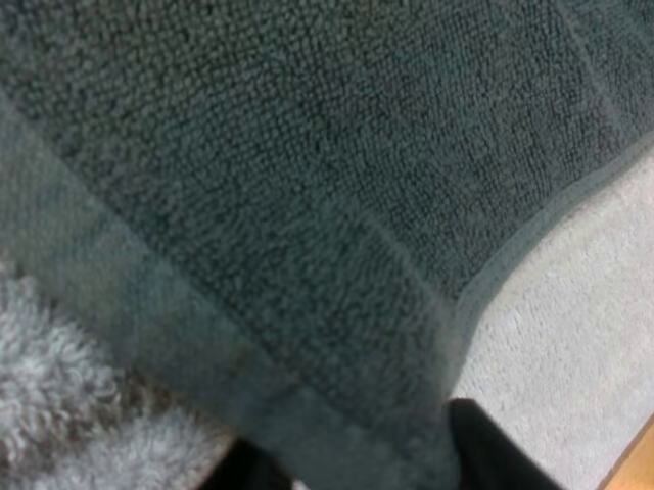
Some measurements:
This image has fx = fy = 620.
Along the camera's viewing axis, point (x=591, y=219) is 207 millimeters out.
Between point (x=618, y=278) and point (x=492, y=357), the distance is 78 millimeters.
The distance from the camera to point (x=615, y=442) is 272 millimeters.
The distance between the lens and point (x=623, y=380) is 262 millimeters.
Seen from the camera, point (x=515, y=413) lies at a depth of 205 millimeters.
